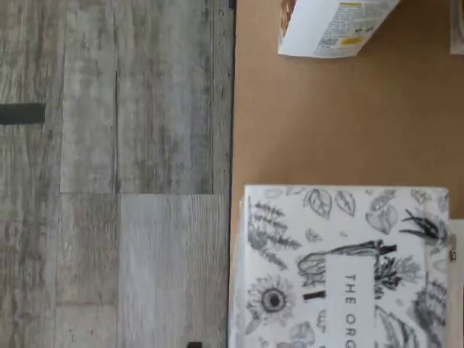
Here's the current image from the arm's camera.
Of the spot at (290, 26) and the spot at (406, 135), the spot at (290, 26) is higher.
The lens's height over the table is 31.8 cm.
